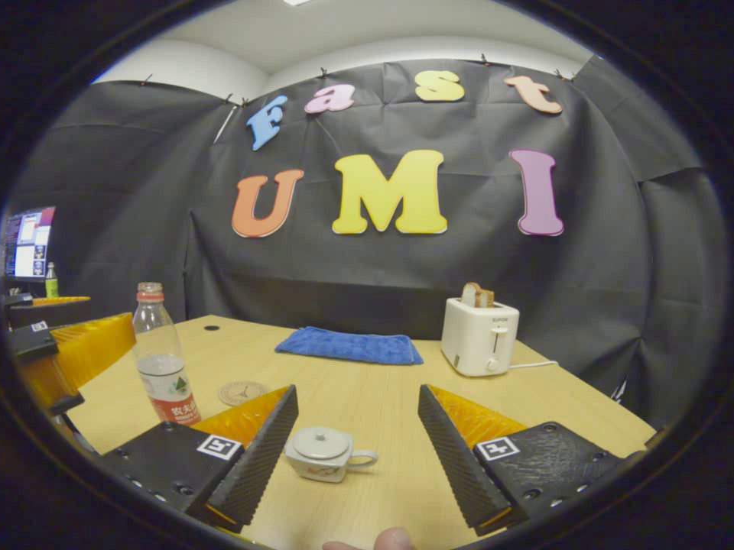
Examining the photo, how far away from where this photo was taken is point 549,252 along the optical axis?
61.5 centimetres

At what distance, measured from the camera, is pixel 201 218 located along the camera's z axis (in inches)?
41.54

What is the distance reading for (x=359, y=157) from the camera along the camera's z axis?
815 mm

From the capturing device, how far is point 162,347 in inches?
6.94

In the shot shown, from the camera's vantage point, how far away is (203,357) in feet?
1.568

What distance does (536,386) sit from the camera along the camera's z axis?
387 millimetres

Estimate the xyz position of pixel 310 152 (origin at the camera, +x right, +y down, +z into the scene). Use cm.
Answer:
(-22.6, -58.5, 91.3)

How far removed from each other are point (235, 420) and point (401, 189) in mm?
796

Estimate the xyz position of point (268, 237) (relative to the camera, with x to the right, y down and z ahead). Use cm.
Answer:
(-38.1, -17.7, 92.6)

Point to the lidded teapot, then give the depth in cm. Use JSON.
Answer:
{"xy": [326, 454], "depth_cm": 16.4}

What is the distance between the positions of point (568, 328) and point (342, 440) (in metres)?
0.797

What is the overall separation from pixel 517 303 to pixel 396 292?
382mm

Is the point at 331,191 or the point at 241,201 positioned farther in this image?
the point at 241,201

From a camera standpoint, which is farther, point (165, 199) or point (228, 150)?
point (228, 150)

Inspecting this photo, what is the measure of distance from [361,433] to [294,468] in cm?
13.6

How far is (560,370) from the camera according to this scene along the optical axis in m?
0.440

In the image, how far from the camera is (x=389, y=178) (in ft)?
2.549

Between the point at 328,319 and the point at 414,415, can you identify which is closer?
the point at 414,415
